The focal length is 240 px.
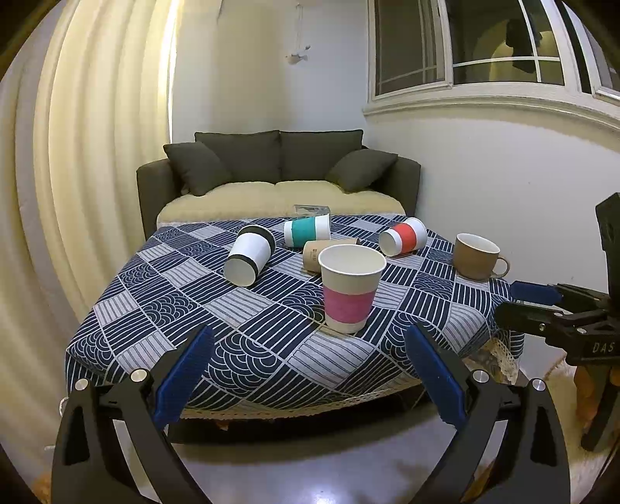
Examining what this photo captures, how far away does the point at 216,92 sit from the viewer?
1.228 m

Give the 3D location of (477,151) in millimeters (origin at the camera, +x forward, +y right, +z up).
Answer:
(678, 633, 413)

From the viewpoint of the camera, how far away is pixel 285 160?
4.560ft

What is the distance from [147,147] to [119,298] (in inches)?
51.49

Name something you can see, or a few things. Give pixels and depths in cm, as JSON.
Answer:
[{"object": "sofa", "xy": [279, 174], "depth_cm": 141.6}]

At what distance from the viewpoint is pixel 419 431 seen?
0.467m

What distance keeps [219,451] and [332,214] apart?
93.9 centimetres

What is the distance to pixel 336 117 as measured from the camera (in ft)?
4.815

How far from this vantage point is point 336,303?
0.854ft

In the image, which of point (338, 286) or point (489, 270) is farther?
point (489, 270)

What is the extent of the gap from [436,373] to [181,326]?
0.953ft

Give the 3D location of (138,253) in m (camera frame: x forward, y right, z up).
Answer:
(0.449, -0.399, 0.013)

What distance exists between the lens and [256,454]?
423 millimetres

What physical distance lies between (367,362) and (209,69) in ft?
5.990

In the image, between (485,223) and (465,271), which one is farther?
(485,223)

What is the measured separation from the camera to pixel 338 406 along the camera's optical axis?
29.0 centimetres

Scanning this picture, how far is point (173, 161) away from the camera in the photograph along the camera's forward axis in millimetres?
932

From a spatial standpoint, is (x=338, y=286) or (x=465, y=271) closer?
(x=338, y=286)
